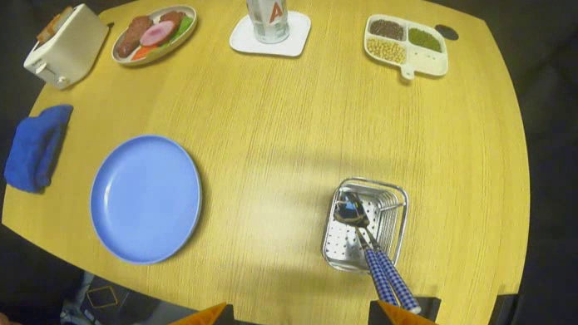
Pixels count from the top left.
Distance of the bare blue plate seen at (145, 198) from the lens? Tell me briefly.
Roughly 368 millimetres.
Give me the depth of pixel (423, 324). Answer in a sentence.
I'd estimate 94 millimetres.
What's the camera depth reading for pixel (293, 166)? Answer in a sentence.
Pixel (293, 166) sits about 374 millimetres away.
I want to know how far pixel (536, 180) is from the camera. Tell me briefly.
Estimated at 339 millimetres.
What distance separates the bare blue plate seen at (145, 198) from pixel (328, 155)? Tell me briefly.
Around 279 millimetres.
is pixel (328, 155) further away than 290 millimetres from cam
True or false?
true
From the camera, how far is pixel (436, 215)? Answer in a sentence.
That's 338 millimetres.
